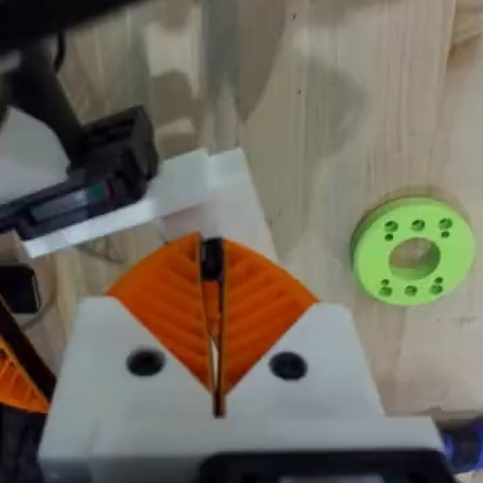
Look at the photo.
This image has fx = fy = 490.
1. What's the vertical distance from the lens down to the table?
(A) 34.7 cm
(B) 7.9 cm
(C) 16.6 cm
A
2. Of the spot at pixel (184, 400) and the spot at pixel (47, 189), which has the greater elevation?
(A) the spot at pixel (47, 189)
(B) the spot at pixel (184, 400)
B
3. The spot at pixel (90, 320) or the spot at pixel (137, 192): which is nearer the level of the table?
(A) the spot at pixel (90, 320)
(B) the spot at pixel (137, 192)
B
